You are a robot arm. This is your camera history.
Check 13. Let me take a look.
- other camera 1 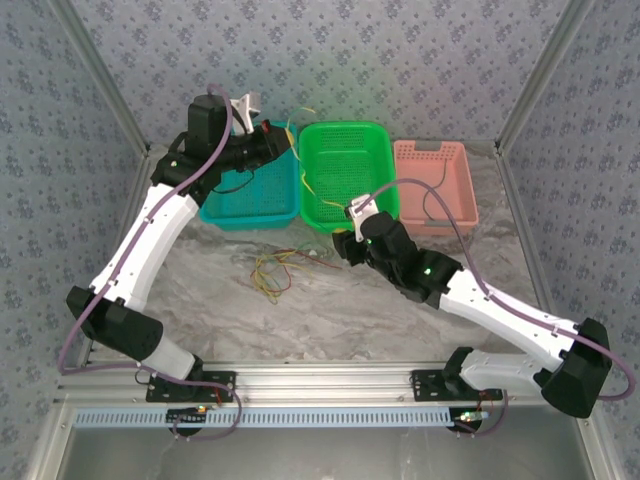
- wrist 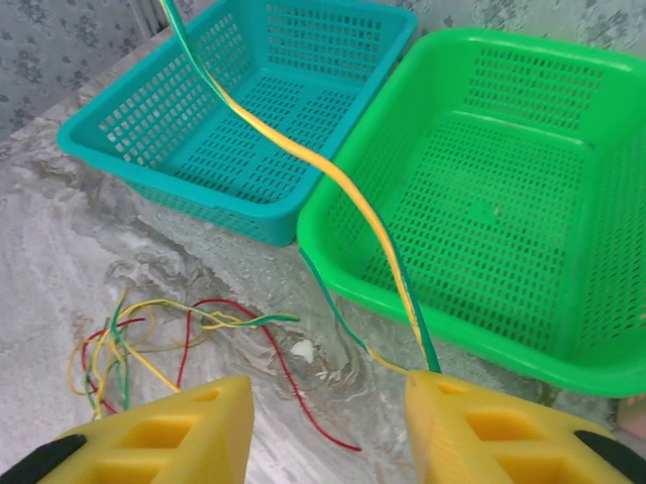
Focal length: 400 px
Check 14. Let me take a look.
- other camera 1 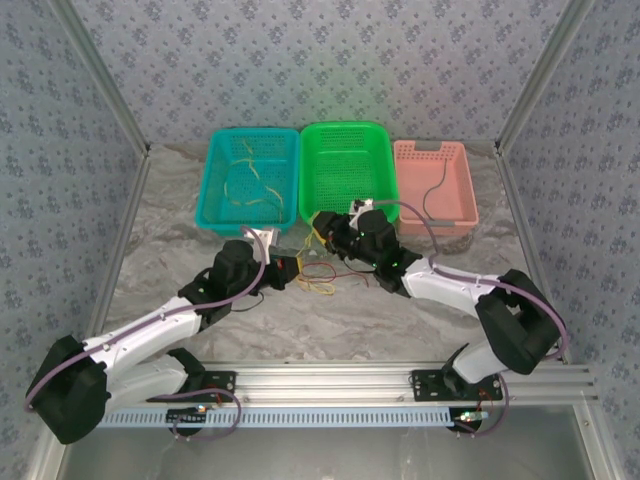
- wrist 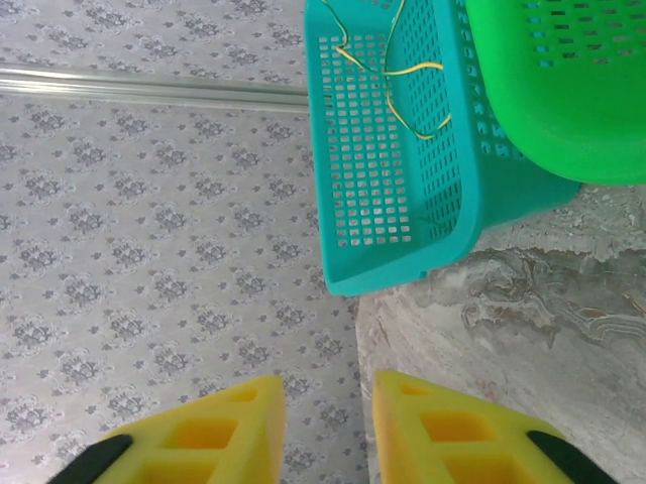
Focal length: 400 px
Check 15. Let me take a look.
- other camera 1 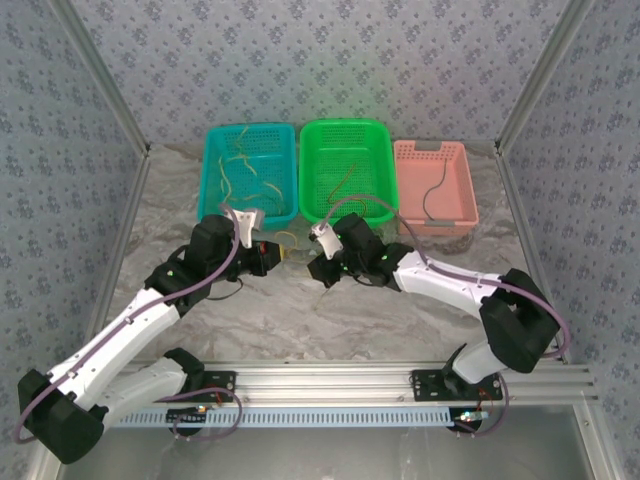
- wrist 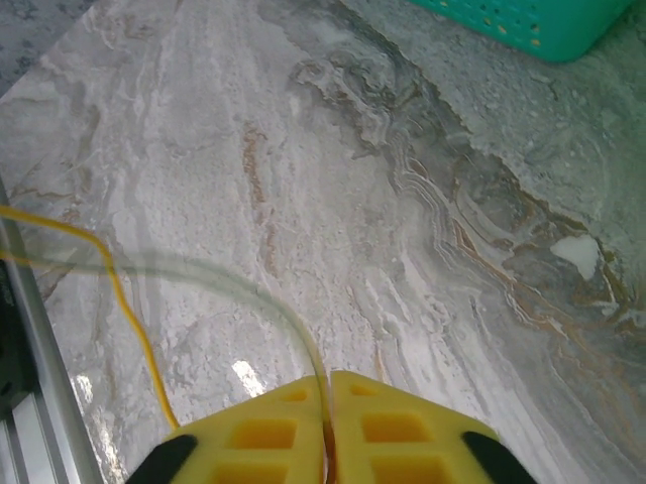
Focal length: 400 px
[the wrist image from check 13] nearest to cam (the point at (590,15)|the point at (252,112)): the point at (590,15)
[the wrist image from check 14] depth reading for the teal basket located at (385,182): 43.1 cm
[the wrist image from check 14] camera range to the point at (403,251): 41.3 cm
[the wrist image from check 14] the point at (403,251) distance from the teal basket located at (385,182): 7.9 cm
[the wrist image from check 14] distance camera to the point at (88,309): 60.6 cm
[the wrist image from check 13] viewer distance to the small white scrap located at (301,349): 34.5 cm
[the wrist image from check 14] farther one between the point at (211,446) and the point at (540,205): the point at (540,205)
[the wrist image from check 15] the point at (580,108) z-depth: 20.9 cm
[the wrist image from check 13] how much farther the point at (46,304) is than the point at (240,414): 30.1 cm
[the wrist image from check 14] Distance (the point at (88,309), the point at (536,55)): 66.0 cm
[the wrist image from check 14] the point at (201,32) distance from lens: 59.5 cm
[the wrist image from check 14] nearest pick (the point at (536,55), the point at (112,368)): the point at (536,55)
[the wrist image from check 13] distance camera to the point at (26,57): 59.1 cm
